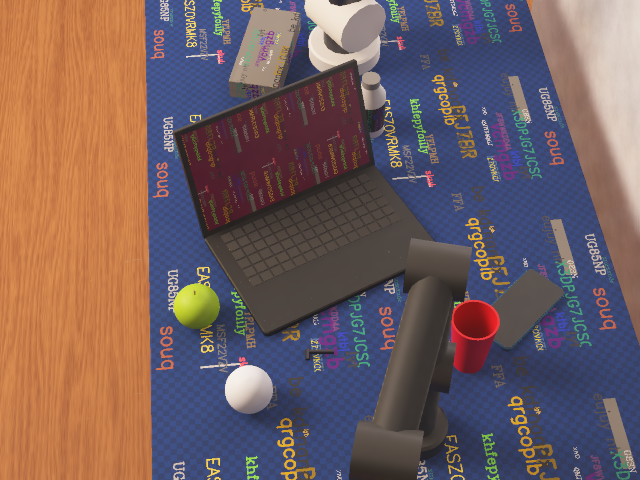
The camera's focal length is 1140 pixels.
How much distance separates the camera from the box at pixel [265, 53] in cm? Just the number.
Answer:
199
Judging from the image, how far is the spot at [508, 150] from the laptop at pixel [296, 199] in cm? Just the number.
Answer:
37
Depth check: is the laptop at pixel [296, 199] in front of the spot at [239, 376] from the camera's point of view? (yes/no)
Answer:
No.
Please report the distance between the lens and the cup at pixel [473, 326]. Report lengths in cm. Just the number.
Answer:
162
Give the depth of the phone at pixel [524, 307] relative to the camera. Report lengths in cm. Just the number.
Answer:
169
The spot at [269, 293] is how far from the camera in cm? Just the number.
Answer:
171
